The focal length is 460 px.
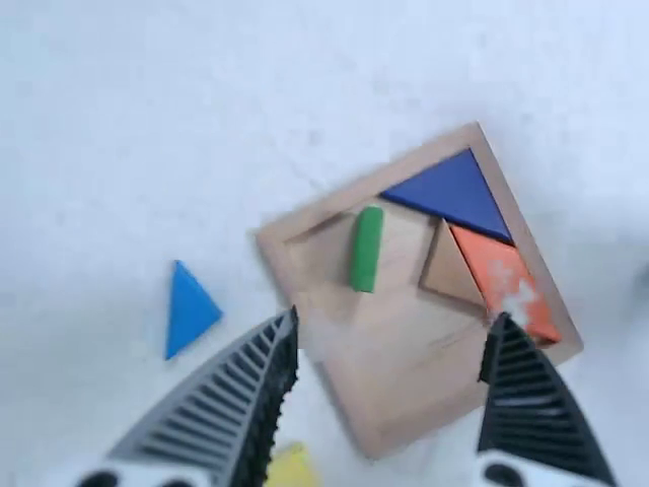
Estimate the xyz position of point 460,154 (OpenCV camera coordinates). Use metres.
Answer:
(0.066, -0.044, 0.223)

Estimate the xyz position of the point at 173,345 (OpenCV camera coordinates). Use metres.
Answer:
(-0.070, 0.047, 0.215)

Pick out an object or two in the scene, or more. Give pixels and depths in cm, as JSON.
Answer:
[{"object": "large blue triangle", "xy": [445, 190], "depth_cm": 22.1}, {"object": "square wooden tray", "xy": [401, 370], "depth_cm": 22.7}, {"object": "small blue triangle", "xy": [188, 308], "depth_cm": 21.6}, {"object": "white table", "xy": [152, 122], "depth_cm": 22.5}]

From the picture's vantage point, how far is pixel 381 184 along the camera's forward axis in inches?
8.75

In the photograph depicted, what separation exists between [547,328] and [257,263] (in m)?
0.144

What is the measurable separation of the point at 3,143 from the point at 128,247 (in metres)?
0.078

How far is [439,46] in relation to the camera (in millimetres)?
232

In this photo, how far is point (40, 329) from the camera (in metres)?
0.220

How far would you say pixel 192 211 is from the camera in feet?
0.739

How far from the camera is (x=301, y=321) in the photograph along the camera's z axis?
226mm

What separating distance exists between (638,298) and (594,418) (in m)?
0.065

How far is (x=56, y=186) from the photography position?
0.730 feet

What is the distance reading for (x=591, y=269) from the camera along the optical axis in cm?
23.3

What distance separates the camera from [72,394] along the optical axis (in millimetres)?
220

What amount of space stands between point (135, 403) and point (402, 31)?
8.84 inches
